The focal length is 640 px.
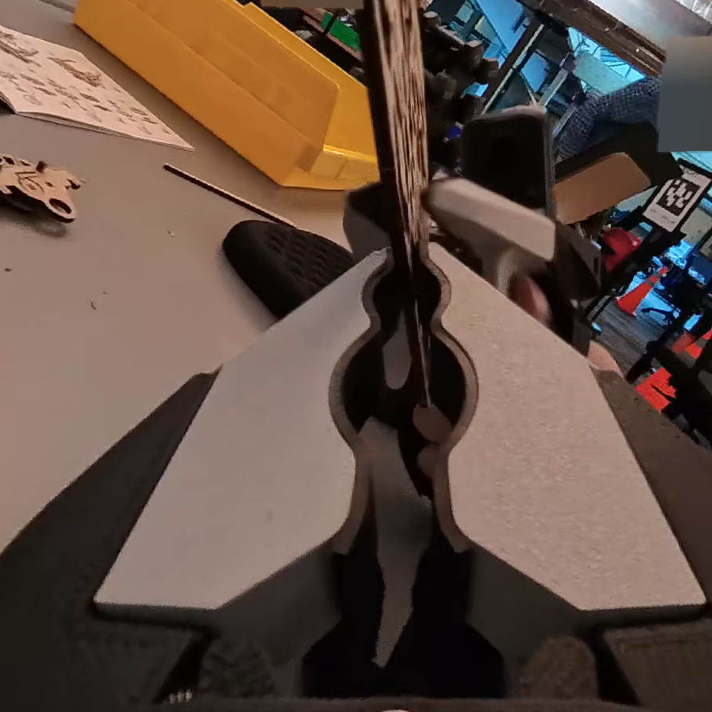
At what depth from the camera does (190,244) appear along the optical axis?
0.365 m

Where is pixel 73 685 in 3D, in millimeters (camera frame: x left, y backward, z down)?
(25, -64, 30)

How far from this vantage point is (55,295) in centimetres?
25.8

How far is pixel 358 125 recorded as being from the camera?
719 mm

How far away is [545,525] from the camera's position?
0.238 ft

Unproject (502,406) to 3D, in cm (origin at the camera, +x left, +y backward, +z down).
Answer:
(-2.1, -8.8, 0.7)

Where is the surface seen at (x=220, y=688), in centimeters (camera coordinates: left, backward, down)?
(1.1, -6.1, 2.9)

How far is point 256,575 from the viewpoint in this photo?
0.071 m

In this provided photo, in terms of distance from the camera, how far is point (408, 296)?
0.419ft

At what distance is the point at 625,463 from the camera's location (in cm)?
7.8

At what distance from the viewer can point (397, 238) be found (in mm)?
120

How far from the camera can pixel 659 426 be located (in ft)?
0.273
